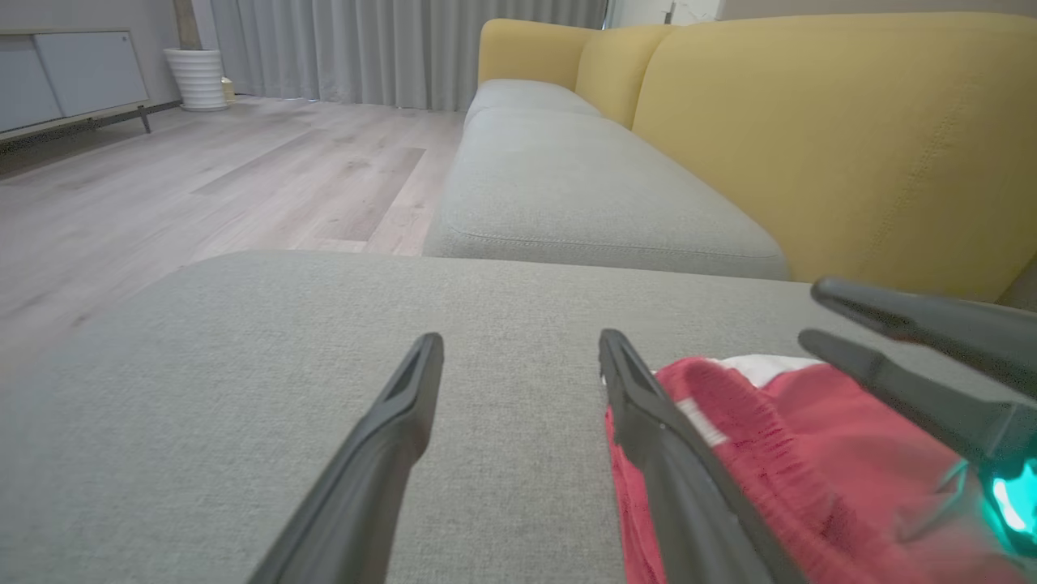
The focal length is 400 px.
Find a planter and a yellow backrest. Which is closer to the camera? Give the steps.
Planter: pixel (196, 66), depth ≈ 242.8 cm
Yellow backrest: pixel (851, 120), depth ≈ 55.4 cm
Comparison: 55.4 < 242.8
Closer: yellow backrest
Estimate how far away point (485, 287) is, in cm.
34.8
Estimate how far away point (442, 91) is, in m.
3.317
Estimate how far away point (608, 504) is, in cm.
18.6
